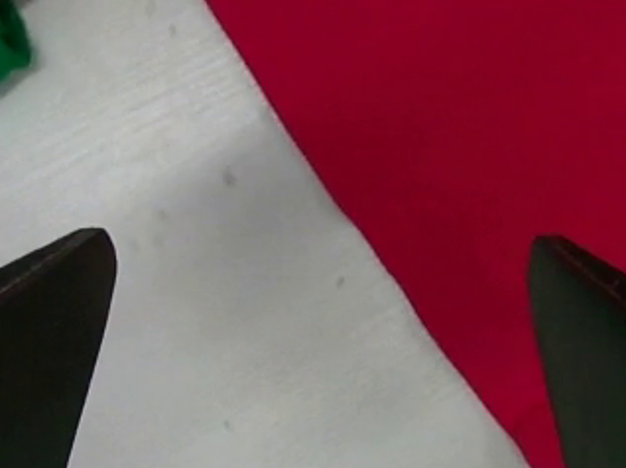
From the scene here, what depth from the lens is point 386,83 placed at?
30.5 cm

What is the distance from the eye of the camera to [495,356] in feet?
1.061

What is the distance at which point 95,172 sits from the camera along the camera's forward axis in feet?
1.013

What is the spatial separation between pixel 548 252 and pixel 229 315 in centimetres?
20.0

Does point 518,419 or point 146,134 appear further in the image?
point 518,419

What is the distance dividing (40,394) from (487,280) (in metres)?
0.227

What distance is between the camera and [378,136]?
307 millimetres

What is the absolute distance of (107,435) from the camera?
32.4 cm

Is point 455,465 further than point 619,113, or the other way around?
point 455,465

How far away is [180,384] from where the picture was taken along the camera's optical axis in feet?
1.060

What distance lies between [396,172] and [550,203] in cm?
6.6

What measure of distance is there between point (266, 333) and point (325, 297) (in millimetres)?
28

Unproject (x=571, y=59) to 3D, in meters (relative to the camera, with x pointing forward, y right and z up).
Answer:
(0.307, 0.107, 0.071)

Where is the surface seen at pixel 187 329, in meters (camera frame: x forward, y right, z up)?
(0.320, -0.050, -0.038)

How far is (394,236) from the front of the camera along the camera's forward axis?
31.3 cm

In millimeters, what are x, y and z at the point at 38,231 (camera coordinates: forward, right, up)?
(311, -109, 2)

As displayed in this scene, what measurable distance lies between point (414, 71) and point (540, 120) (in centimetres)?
5.6

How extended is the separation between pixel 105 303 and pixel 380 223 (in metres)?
0.174

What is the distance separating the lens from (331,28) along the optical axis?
299 millimetres

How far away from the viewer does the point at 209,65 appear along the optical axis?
30.5 centimetres
